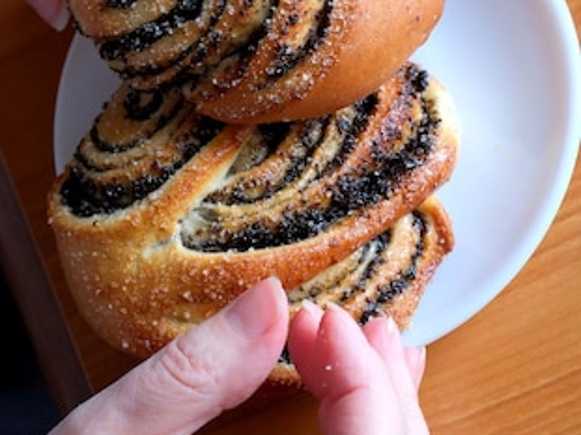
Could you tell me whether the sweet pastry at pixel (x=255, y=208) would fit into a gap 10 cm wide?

yes

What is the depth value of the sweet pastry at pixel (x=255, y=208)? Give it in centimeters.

The sweet pastry at pixel (x=255, y=208) sits about 52.1 cm away.

